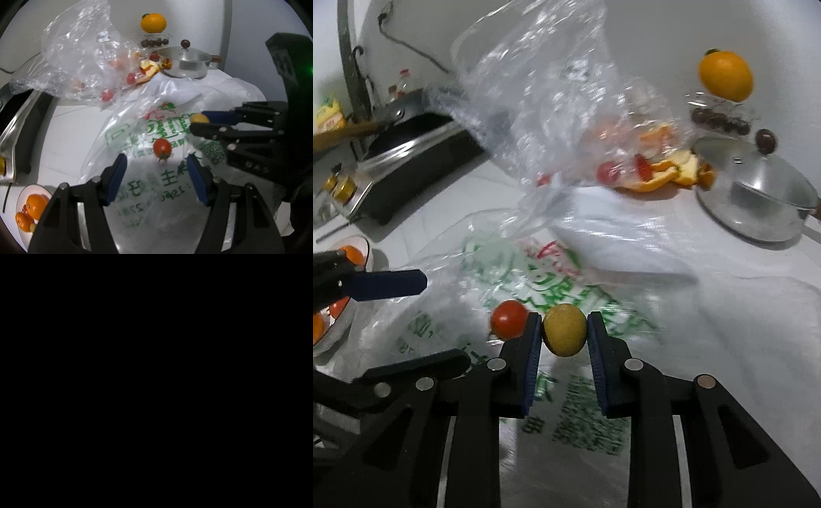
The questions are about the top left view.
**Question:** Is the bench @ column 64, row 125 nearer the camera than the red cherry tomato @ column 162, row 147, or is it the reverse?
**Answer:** The red cherry tomato is closer to the camera.

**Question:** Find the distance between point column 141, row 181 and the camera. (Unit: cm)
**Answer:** About 14.7 cm from the camera.

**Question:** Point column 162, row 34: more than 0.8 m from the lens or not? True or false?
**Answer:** False.

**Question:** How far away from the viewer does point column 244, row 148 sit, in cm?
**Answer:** Around 7.2 cm.

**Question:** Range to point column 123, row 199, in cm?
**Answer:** 12.9 cm or so.

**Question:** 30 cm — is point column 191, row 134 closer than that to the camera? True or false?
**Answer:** True.

